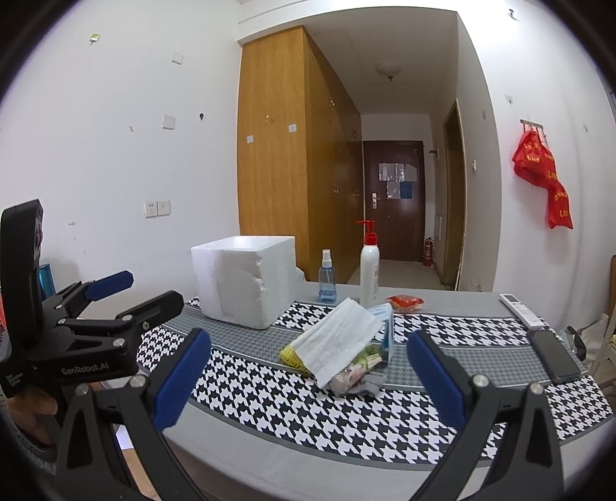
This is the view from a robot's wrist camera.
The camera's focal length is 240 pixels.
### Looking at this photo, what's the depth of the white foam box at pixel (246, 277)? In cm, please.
42.6 cm

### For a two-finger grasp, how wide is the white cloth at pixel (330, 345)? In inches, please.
4.5 in

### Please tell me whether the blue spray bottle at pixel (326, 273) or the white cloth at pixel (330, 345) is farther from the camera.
the blue spray bottle

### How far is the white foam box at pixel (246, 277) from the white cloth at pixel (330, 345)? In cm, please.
20.4 cm

